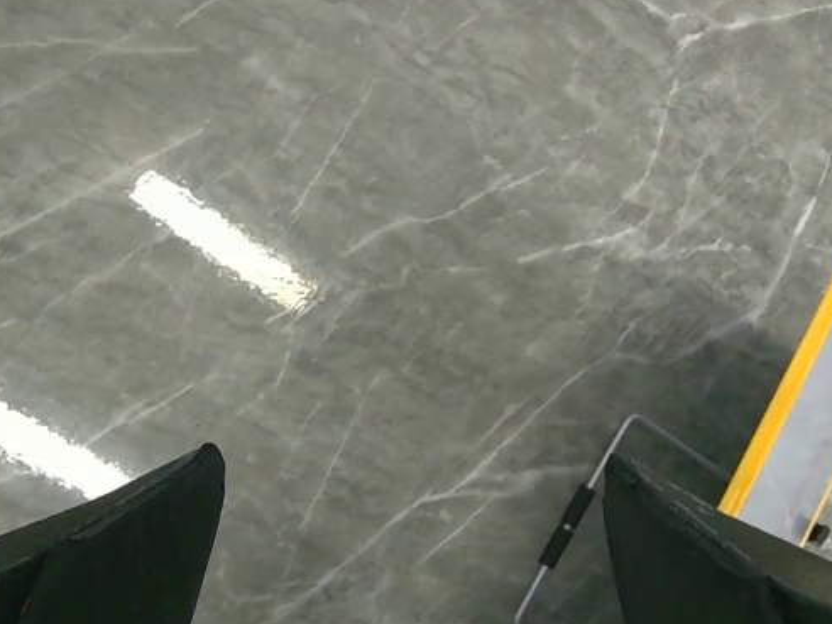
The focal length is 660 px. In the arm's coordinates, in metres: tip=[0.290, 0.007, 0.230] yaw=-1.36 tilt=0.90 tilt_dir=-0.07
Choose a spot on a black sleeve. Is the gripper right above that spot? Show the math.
Black sleeve: at (569, 526)
Where the gripper would land: (293, 409)
Error right in the picture ~ 0.167 m
Error up in the picture ~ -0.074 m
Picture right, in the arm's axes = (cos(yaw), sin(yaw)) = (cos(-1.36), sin(-1.36)) = (0.209, -0.978)
Picture up, in the arm's axes = (-sin(yaw), cos(yaw)) = (0.978, 0.209)
Move = error right * picture right + error up * picture up = 0.167 * (0.209, -0.978) + (-0.074) * (0.978, 0.209) = (-0.037, -0.179) m
Goal = tip + move = (0.290, 0.007) + (-0.037, -0.179) = (0.253, -0.172) m
Distance to move = sqrt((-0.037)**2 + (-0.179)**2) = 0.183 m
Lined up (within 0.02 m)? 0.183 >= 0.02, so no
